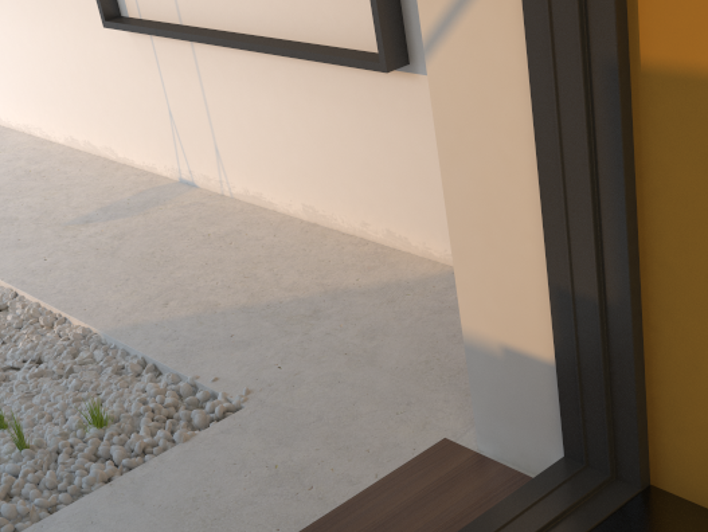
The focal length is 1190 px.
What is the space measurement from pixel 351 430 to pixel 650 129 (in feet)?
4.82

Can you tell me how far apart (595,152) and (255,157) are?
2875mm

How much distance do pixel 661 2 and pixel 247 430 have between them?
1894 millimetres

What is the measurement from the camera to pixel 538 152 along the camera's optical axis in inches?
104

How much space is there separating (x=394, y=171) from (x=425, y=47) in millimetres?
1659

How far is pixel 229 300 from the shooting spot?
450cm

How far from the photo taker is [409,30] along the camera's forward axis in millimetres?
4135

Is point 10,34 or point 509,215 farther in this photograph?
point 10,34

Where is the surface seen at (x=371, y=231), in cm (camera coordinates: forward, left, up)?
(476, -7, 13)

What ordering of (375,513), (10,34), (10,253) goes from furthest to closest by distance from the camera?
(10,34) → (10,253) → (375,513)

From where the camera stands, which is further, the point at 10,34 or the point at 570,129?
the point at 10,34

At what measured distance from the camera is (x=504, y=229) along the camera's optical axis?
2.87m

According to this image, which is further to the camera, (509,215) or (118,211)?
(118,211)

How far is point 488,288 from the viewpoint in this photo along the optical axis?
3005 mm

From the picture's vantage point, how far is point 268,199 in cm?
528

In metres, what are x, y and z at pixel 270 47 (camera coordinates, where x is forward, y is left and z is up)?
(4.62, 0.31, 0.82)

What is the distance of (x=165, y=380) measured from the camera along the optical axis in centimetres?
407

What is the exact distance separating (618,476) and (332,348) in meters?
1.40

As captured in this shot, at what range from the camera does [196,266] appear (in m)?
4.85

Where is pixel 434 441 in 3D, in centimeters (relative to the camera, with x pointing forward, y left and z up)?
(338, -23, -50)

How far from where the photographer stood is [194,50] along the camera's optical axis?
17.3ft

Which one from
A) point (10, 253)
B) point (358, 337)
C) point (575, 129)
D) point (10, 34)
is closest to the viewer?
point (575, 129)

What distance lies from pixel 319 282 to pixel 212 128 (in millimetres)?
1215
